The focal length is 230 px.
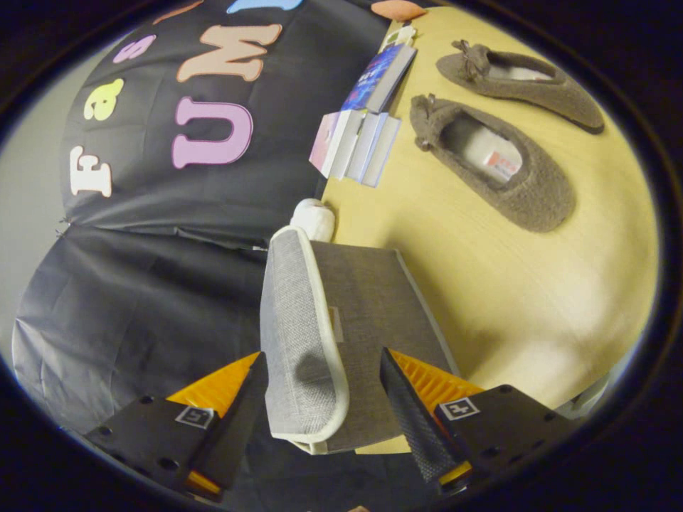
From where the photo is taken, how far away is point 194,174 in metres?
0.71

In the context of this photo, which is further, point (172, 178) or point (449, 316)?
point (172, 178)

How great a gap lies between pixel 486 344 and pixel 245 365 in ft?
0.69

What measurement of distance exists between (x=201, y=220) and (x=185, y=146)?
0.36 meters

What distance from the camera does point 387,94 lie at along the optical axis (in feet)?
1.11

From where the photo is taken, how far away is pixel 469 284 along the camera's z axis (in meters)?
0.22

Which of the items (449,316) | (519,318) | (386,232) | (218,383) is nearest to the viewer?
(218,383)

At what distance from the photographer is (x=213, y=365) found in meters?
0.49

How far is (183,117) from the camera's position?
538mm

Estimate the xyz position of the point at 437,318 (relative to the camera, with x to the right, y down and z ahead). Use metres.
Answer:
(0.114, 0.082, 0.250)

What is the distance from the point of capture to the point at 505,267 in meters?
0.18

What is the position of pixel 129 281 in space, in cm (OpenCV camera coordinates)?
(-70.8, 9.2, 53.9)

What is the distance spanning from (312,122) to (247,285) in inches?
27.74

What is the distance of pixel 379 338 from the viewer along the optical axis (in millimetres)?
199

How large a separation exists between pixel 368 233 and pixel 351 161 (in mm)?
160

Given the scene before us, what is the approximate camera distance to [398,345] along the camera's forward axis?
199 mm

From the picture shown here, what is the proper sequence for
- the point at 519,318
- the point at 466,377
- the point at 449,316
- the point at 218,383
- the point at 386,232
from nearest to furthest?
the point at 218,383, the point at 519,318, the point at 466,377, the point at 449,316, the point at 386,232

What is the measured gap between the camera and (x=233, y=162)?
0.72 metres

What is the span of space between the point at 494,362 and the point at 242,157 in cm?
91.4

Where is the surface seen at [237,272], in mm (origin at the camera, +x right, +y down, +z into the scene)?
(-379, 65, 796)

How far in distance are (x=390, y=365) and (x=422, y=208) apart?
10.01 inches

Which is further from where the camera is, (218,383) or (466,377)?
(466,377)

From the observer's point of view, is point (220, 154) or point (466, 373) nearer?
point (466, 373)
